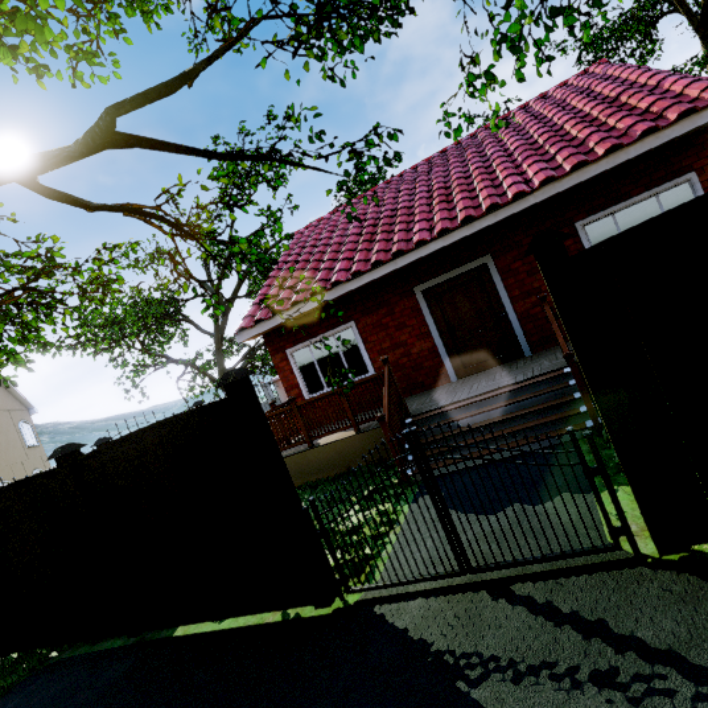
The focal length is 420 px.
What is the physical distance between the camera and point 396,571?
182 inches

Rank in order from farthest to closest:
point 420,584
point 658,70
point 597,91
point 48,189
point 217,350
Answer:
point 217,350 > point 597,91 > point 658,70 > point 420,584 > point 48,189

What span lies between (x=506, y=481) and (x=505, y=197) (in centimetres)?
528

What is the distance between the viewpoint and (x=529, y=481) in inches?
202

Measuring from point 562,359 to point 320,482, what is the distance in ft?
16.7

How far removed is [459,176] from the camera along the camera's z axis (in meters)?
9.82

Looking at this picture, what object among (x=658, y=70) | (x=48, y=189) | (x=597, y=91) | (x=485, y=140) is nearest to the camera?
(x=48, y=189)

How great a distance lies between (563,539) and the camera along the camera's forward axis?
12.9ft

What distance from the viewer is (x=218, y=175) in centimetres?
285

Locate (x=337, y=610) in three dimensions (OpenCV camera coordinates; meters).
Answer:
(-0.15, 2.63, 4.46)

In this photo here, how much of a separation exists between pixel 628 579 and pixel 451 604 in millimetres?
1449

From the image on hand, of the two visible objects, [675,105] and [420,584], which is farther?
[675,105]

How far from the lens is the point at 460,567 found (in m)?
3.97

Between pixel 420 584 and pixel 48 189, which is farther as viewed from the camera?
pixel 420 584

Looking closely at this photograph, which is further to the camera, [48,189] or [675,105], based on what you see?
[675,105]

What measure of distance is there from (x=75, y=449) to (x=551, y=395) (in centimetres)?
663

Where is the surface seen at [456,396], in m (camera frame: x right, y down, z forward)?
(1.87, 0.77, 7.58)

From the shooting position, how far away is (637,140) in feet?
22.0

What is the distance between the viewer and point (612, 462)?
474 centimetres

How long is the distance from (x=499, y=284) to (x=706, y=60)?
12.1m

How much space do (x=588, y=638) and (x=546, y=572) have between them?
0.77 metres

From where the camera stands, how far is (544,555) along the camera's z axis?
3.68m

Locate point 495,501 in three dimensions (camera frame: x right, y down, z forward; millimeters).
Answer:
(1712, 1753, 5050)
